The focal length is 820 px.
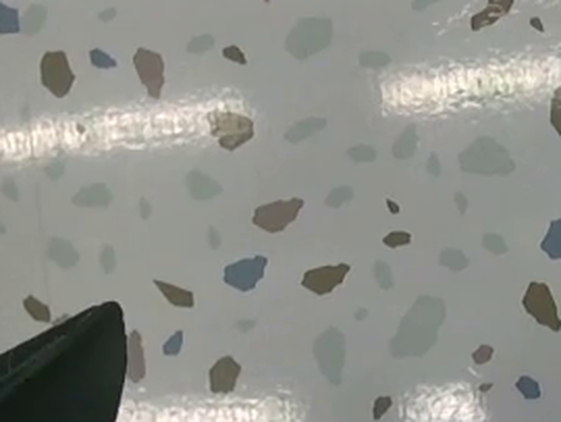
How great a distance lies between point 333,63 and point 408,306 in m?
0.097

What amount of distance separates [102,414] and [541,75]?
0.213m

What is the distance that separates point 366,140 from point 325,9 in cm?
5.2

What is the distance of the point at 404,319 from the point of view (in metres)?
0.308

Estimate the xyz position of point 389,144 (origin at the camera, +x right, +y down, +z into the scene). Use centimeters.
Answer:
(4.2, -2.5, 30.7)

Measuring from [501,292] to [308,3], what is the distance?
13.2 centimetres

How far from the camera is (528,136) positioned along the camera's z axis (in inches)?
11.54

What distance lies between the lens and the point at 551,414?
0.962 feet

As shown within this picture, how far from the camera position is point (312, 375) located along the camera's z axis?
1.043 feet

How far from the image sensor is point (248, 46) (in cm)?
32.2

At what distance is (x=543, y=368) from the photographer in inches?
11.55

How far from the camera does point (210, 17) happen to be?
32.6 centimetres

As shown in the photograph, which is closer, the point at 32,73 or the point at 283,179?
the point at 283,179

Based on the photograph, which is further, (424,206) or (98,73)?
(98,73)

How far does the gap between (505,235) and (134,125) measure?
0.153 m

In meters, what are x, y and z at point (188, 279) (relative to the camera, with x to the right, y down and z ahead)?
(-0.036, 0.027, 0.331)

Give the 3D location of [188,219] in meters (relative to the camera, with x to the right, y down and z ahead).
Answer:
(-0.036, 0.003, 0.330)

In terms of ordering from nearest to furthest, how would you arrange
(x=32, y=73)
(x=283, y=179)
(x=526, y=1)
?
(x=526, y=1), (x=283, y=179), (x=32, y=73)

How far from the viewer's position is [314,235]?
31.6 cm

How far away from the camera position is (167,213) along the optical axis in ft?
1.092

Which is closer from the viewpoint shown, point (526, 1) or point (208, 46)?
point (526, 1)

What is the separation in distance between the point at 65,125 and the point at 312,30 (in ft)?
0.359

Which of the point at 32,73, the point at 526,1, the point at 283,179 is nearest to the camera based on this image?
the point at 526,1
